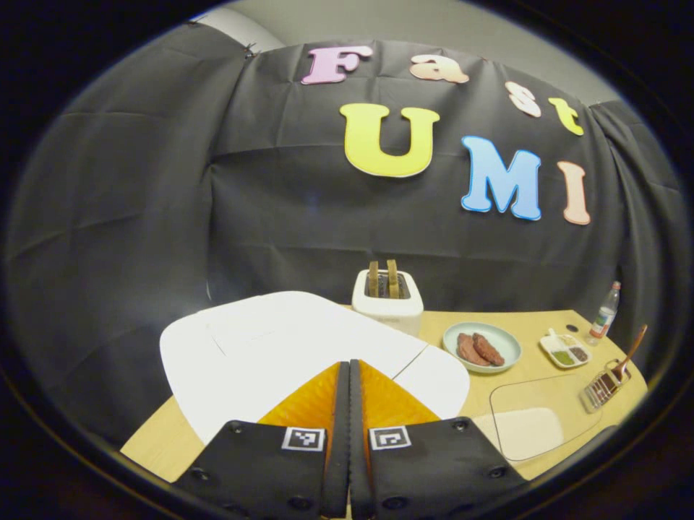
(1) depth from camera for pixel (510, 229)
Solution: That's 640 millimetres.
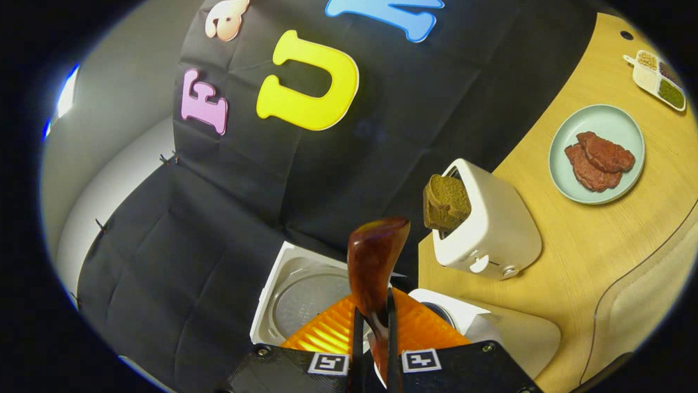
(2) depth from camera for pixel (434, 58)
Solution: That's 426 millimetres.
